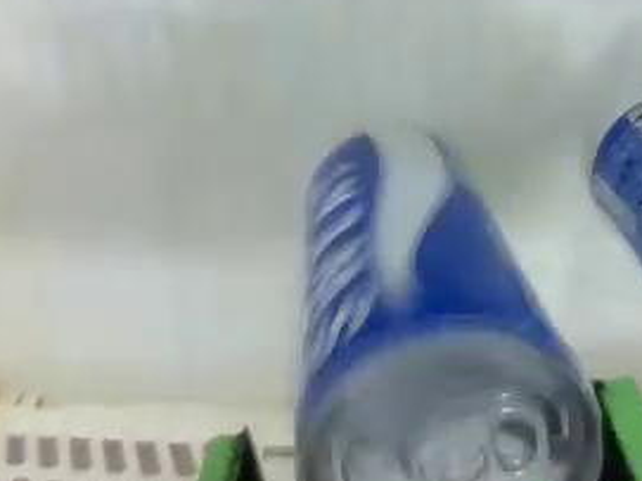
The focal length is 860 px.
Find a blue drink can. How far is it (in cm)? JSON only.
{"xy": [446, 415], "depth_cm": 14.0}
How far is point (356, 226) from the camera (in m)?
0.186
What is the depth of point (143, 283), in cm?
27.3
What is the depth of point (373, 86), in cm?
25.3
